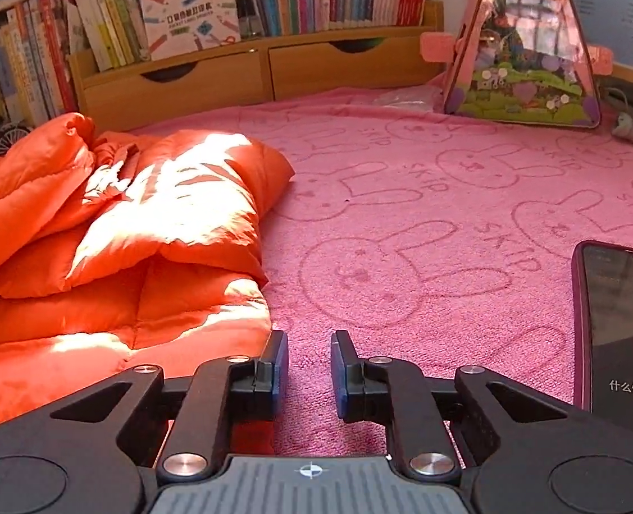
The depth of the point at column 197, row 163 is 0.224 m.
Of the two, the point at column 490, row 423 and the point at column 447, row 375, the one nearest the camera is the point at column 490, row 423.
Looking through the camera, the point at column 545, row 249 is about 0.216 m away.
